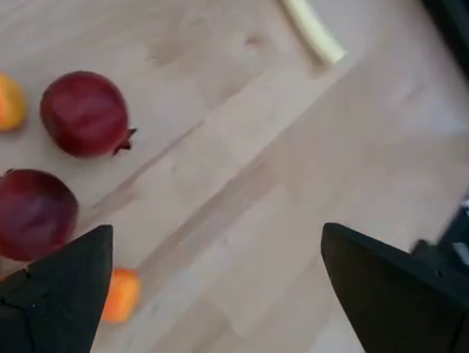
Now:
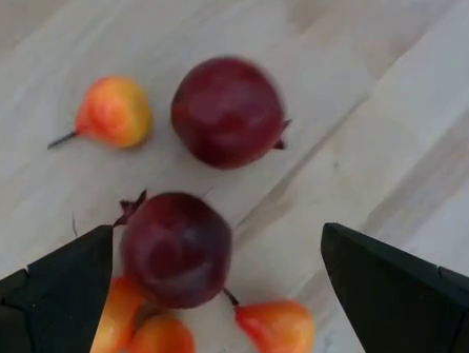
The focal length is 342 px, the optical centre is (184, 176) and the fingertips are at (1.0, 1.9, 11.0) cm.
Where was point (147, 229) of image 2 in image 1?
[3, 193]
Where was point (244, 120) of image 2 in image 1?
[96, 121]
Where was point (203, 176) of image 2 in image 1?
[67, 165]
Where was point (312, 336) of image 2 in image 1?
[136, 294]
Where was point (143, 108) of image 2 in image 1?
[18, 101]
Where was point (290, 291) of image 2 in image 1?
[130, 266]
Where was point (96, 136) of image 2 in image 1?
out of view
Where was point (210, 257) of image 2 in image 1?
[56, 220]
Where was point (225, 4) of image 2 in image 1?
[101, 36]
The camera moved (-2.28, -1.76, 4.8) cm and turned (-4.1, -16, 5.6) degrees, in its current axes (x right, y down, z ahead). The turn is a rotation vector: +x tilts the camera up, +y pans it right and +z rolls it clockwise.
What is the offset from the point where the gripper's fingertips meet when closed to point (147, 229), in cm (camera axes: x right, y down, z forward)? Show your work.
In image 1: (3, 193)
Lens distortion: small
Corrected for the turn = (3, 193) rotated by (4.1, 16, -5.6) degrees = (113, 179)
Disparity in y = 179 - 229 = -50 px
Pixels from centre = 179 - 176 = 3 px
Depth = (focal length * move down - pixels from centre * move ahead) / disparity = (342 * (-1.76) - 3 * 4.8) / (-50) = (-601.92 - 14.4) / (-50) = -616.32 / (-50) = 12.3 cm
Right of the camera = (x - centre x) * depth / focal length = (147 - 184) * 12.3 / 342 = -1.3 cm
Down from the camera = (y - centre y) * depth / focal length = (229 - 176) * 12.3 / 342 = 1.9 cm
Offset = (right, down, depth) - fingertips = (-1.3, 1.9, 12.3) - (1.0, 1.9, 11.0) = (-2.3, 0.0, 1.3) cm
Between the fingers? maybe
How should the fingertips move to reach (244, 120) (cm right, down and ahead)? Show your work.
In image 1: (96, 121)
Lens distortion: small
Corrected for the turn = (96, 121) rotated by (4.1, 16, -5.6) degrees = (187, 102)
Disparity in x = 187 - 244 = -57 px
Pixels from centre = 187 - 184 = 3 px
Depth = (focal length * move right - pixels from centre * move ahead) / disparity = (342 * (-2.28) - 3 * 4.8) / (-57) = (-779.76 - 14.4) / (-57) = -794.16 / (-57) = 13.9 cm
Right of the camera = (x - centre x) * depth / focal length = (244 - 184) * 13.9 / 342 = 2.4 cm
Down from the camera = (y - centre y) * depth / focal length = (120 - 176) * 13.9 / 342 = -2.3 cm
Offset = (right, down, depth) - fingertips = (2.4, -2.3, 13.9) - (1.0, 1.9, 11.0) = (1.4, -4.2, 2.9) cm
Between the fingers? no
